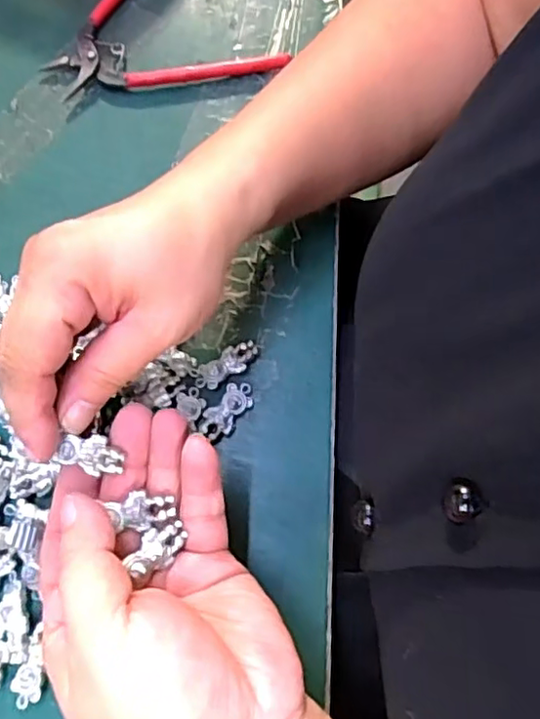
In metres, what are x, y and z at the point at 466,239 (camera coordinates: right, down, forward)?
(0.058, -0.036, 0.177)

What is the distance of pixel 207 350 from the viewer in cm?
30.2

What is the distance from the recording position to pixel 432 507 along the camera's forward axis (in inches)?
6.50

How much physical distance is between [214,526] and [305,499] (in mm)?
63

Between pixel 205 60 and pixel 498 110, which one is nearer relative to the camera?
pixel 498 110

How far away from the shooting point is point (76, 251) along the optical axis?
199mm

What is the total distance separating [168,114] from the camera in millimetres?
346

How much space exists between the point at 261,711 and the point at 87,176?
0.276 metres

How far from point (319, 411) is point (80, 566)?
0.135 m

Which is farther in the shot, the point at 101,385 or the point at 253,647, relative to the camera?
the point at 101,385

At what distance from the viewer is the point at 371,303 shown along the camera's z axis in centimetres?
21.0

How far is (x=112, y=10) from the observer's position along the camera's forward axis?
35.9 cm

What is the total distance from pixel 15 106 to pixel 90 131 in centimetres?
5.3

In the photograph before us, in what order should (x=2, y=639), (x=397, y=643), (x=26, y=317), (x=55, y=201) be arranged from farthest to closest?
(x=55, y=201) → (x=2, y=639) → (x=26, y=317) → (x=397, y=643)

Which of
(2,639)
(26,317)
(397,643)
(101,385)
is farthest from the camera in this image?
(2,639)

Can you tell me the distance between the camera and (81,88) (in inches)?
13.73

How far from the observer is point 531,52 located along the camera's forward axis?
0.584 feet

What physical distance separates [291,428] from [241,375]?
35 mm

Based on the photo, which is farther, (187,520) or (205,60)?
(205,60)

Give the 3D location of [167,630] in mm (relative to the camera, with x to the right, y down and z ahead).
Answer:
(-31, 80, 188)

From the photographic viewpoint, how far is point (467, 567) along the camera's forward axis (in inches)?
6.01

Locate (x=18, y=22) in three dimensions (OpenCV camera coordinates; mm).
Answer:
(-167, -223, 374)

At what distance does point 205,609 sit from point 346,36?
25.4 centimetres
